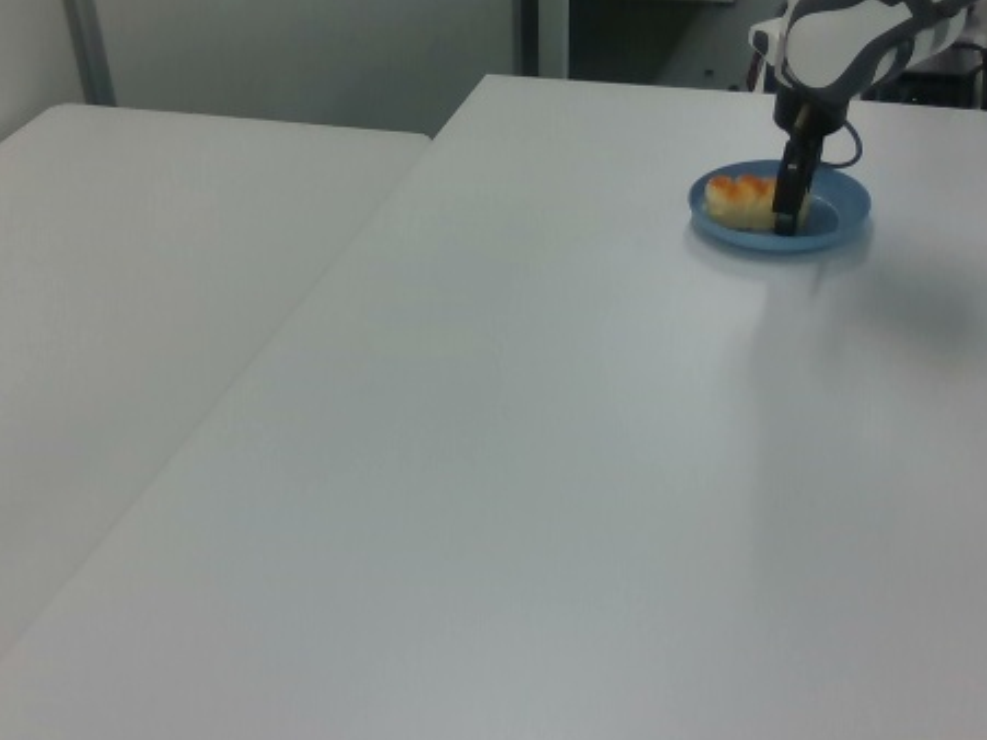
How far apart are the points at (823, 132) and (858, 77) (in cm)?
19.6
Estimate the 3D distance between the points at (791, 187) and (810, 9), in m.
0.241
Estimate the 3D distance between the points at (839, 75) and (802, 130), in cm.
19.2
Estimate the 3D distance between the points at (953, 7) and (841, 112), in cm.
28.3
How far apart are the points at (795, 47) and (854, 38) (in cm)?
6.0
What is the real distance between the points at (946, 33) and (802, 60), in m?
0.142
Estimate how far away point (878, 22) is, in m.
1.151
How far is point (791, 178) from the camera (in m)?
1.399
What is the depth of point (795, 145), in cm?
140.5
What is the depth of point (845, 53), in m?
1.184
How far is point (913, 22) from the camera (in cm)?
112.9
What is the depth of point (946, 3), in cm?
110.2
